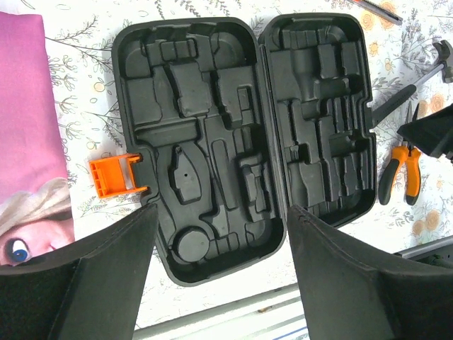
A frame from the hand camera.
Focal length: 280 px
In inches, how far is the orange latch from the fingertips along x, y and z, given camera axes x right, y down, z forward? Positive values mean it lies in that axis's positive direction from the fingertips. [-4.1, -0.8, 4.3]
